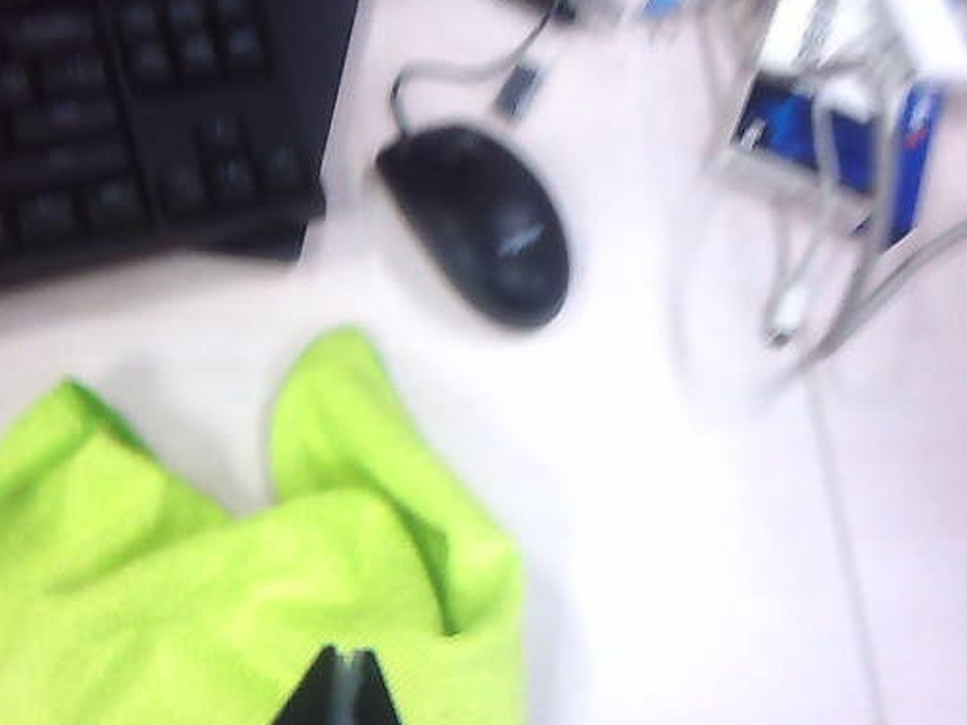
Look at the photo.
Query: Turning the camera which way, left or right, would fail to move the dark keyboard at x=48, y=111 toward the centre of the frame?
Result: right
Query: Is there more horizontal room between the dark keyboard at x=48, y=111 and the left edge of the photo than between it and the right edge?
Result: no
